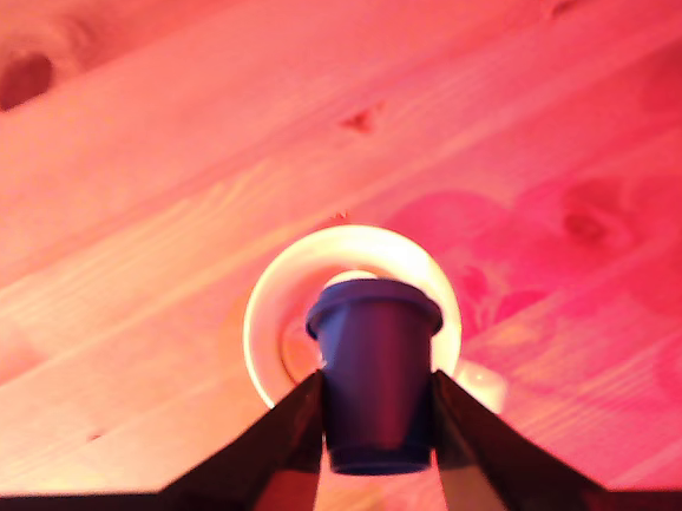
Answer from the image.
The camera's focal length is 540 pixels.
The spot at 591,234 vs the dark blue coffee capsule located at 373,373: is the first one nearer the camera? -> No.
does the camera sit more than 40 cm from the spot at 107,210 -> No.
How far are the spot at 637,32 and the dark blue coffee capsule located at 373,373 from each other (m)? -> 0.303 m.
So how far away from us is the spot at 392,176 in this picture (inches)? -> 11.8 in.
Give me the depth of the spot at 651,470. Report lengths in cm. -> 26.5 cm.
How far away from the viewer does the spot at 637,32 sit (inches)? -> 12.4 in.
